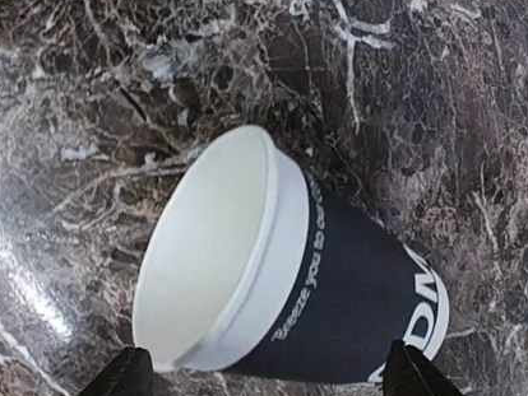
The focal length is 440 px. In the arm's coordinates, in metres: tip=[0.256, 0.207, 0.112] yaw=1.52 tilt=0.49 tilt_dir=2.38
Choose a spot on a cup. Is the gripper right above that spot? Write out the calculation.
Cup: at (269, 280)
Spot straight below the gripper: (247, 336)
Gap right in the image ≈ 0.006 m
Gap up in the image ≈ 0.015 m
Image right, in the arm's axes = (cos(yaw), sin(yaw)) = (cos(1.52), sin(1.52)) = (0.051, 0.999)
Image up, in the arm's axes = (-sin(yaw), cos(yaw)) = (-0.999, 0.051)
Move = gap right × image right + gap up × image up = 0.006 × (0.051, 0.999) + 0.015 × (-0.999, 0.051) = (-0.015, 0.007) m
Target = tip + move = (0.256, 0.207) + (-0.015, 0.007) = (0.241, 0.214) m
Distance to move = √((-0.015)² + 0.007²) = 0.017 m
Lined up (within 0.02 m)? 0.017 < 0.02, so yes
